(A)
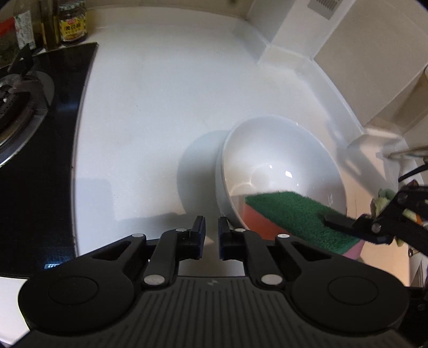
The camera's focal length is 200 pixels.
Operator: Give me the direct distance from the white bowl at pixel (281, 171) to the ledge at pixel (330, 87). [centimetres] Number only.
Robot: 31.9
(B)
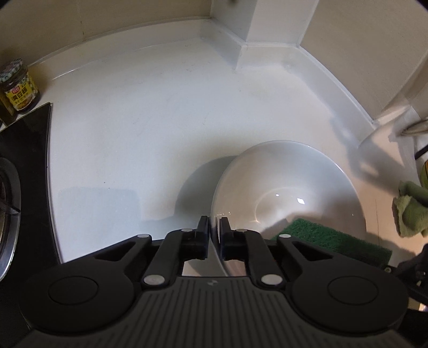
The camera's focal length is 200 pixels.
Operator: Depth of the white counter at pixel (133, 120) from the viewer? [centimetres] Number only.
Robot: 26.1
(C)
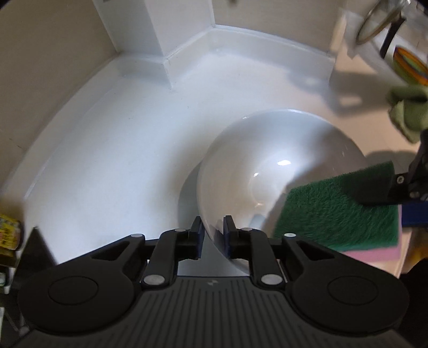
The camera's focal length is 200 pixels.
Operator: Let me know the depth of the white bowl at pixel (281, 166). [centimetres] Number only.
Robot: 19.8
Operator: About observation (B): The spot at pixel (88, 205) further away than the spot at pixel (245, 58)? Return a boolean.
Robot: false
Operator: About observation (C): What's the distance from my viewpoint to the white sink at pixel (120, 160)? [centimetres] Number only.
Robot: 27.3
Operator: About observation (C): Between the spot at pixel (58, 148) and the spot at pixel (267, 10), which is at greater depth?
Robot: spot at pixel (58, 148)
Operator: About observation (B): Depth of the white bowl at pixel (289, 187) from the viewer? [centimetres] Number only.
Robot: 20.1
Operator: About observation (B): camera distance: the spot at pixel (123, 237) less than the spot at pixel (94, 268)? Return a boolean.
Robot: false
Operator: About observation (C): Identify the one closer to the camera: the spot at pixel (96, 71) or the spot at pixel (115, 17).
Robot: spot at pixel (115, 17)
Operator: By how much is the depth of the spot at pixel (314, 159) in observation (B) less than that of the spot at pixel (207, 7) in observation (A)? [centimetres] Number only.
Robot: 19.8
